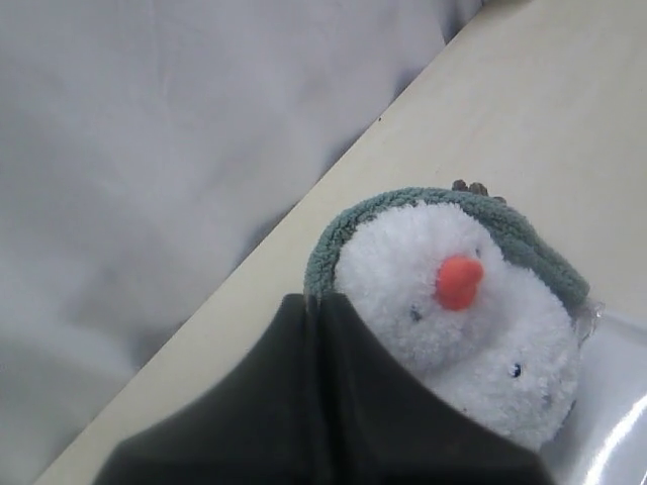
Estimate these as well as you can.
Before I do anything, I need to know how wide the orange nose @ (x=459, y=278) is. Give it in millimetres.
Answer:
22 mm.
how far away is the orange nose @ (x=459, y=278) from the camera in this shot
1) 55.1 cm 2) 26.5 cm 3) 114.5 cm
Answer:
2)
